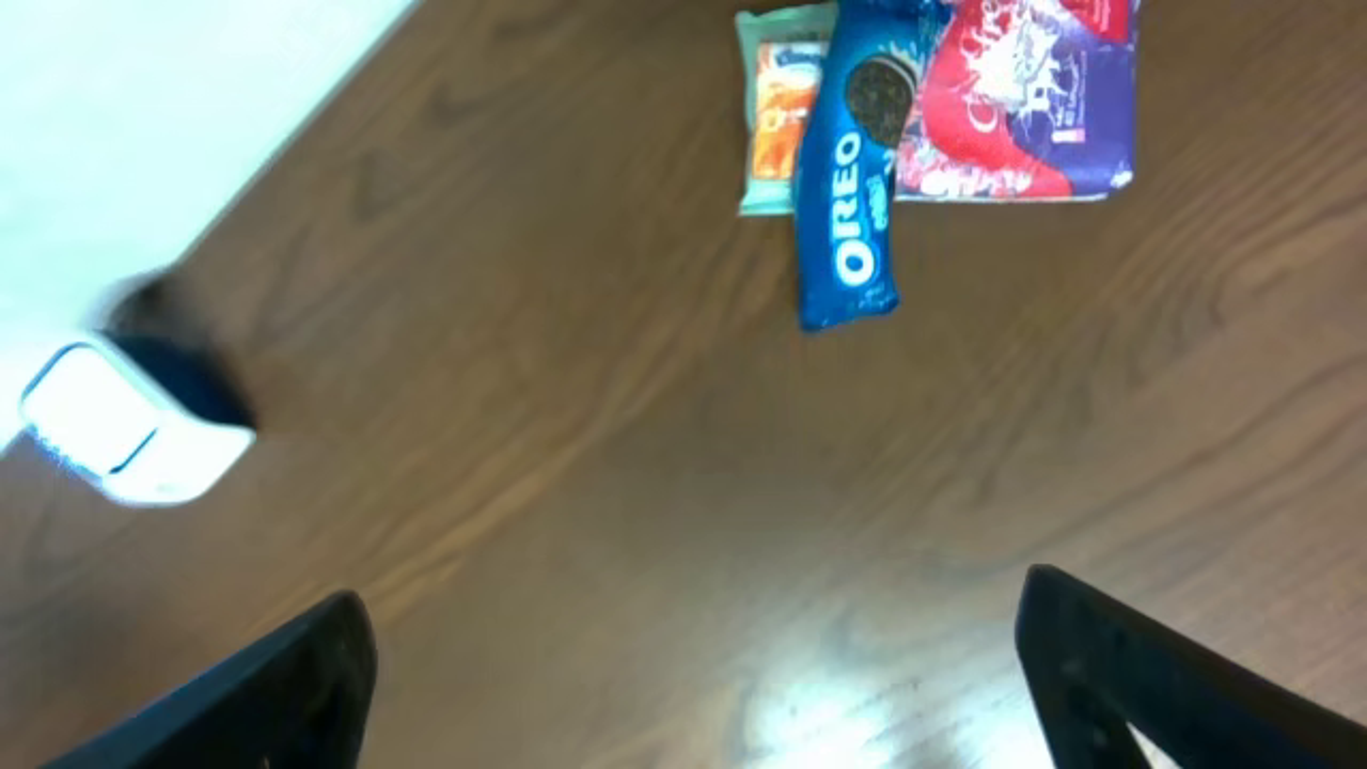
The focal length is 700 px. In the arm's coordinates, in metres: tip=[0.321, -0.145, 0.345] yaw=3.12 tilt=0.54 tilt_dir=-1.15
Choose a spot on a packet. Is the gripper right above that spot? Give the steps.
Packet: pixel (885, 35)
Going straight down, the gripper lands at: (820, 469)
Offset right in the picture: about 0.039 m
Offset up in the picture: about 0.229 m
Picture right, in the arm's axes = (cos(yaw), sin(yaw)) = (cos(3.12), sin(3.12)) = (-1.000, 0.022)
Picture up, in the arm's axes = (-sin(yaw), cos(yaw)) = (-0.022, -1.000)
Move = offset right * picture right + offset up * picture up = 0.039 * (-1.000, 0.022) + 0.229 * (-0.022, -1.000) = (-0.044, -0.228) m
New position = tip + move = (0.321, -0.145) + (-0.044, -0.228) = (0.277, -0.373) m
Length of the move = sqrt((-0.044)^2 + (-0.228)^2) = 0.232 m
Lined up (within 0.02 m)? 0.232 >= 0.02, so no
